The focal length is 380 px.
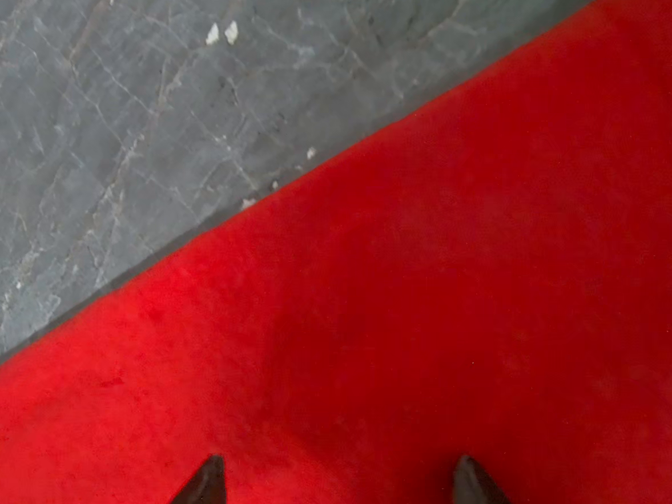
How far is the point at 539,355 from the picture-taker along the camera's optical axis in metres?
0.087

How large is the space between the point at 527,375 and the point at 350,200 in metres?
0.059

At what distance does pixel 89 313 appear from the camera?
146 mm

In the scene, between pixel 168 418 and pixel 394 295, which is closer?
pixel 394 295

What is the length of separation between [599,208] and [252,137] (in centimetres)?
9.3

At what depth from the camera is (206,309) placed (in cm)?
12.4

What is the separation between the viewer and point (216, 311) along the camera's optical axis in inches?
4.83

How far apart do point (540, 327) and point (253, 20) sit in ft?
0.371

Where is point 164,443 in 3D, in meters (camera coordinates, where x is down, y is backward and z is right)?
(0.060, -0.129, -0.057)

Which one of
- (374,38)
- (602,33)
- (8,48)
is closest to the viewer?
(602,33)

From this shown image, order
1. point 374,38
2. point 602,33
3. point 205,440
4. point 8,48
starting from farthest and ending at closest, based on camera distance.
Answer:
1. point 8,48
2. point 205,440
3. point 374,38
4. point 602,33

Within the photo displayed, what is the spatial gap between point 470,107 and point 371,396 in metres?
0.073

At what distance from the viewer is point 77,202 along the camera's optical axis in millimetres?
148

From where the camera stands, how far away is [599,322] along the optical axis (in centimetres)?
8.2

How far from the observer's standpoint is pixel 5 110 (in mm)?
164

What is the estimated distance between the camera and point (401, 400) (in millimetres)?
99

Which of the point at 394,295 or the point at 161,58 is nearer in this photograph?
the point at 394,295

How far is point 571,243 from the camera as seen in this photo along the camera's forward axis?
0.084 metres

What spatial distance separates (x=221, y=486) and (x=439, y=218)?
7.8cm

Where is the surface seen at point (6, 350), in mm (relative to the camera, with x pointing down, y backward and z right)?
(40, -167, -141)

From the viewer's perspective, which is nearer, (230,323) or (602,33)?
(602,33)

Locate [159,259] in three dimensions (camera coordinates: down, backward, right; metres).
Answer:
(0.003, -0.133, -0.060)
